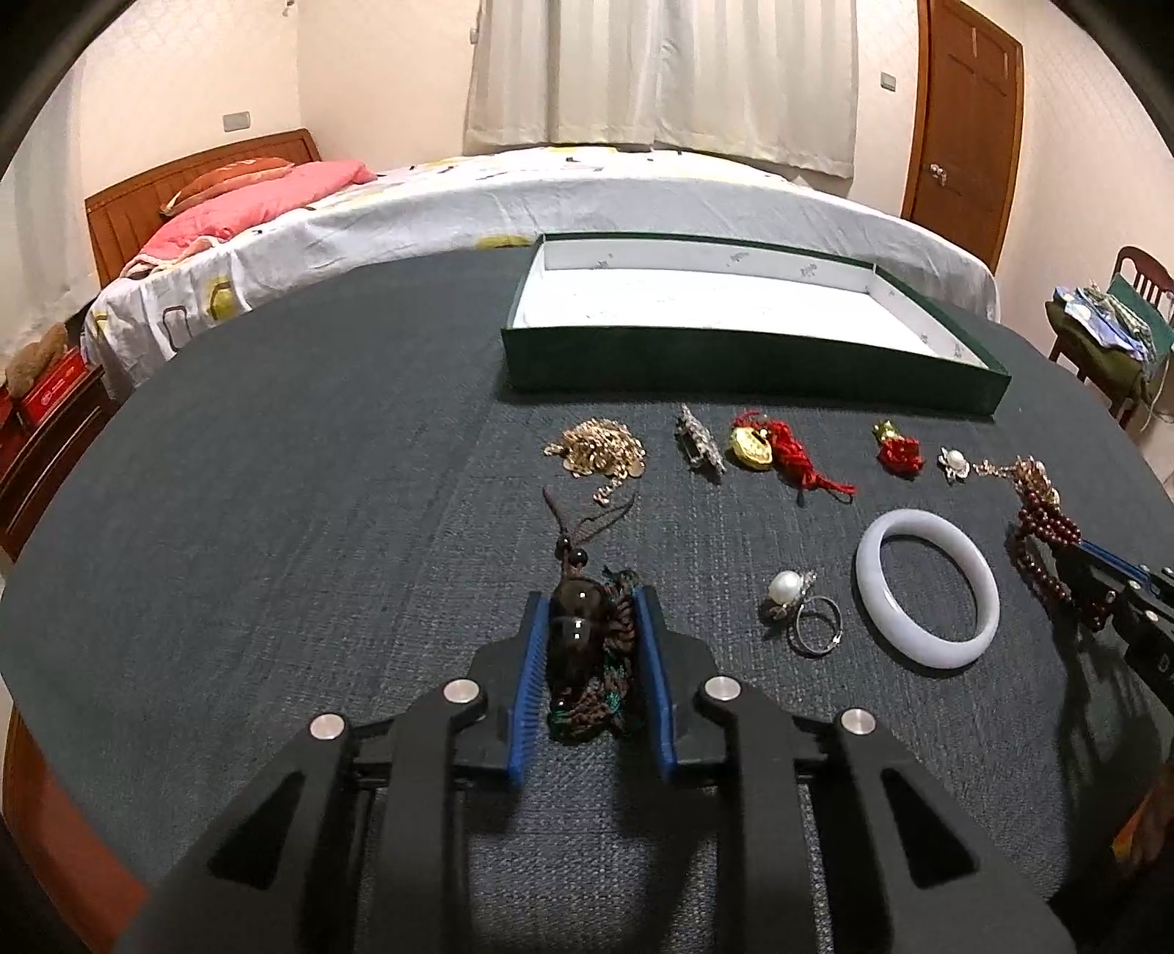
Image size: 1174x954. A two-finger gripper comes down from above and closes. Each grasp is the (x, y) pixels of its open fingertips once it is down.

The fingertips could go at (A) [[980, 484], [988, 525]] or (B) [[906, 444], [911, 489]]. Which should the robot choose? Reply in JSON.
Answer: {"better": "B", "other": "misses"}

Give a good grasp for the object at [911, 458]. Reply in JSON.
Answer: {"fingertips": [[861, 441], [938, 478]]}

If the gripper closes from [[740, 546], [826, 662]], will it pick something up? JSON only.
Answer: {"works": true}

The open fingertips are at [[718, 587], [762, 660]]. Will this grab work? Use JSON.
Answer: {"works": false, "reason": "misses"}

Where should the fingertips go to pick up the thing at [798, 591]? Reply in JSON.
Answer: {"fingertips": [[751, 566], [811, 639]]}

